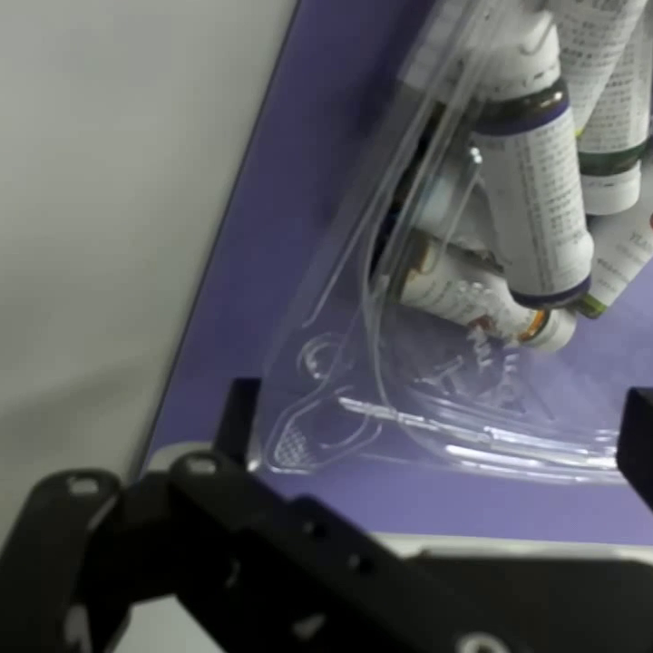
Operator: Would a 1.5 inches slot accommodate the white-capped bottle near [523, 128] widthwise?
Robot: Yes
